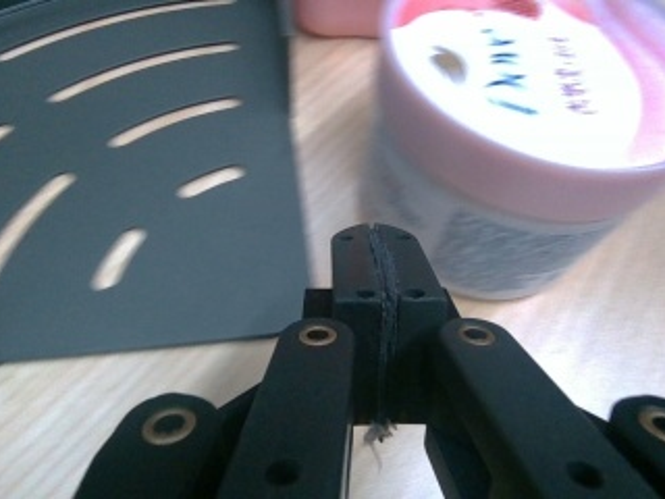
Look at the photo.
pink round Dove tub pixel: (541, 136)
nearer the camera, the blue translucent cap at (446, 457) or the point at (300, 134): no blue translucent cap visible
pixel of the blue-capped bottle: no blue-capped bottle visible
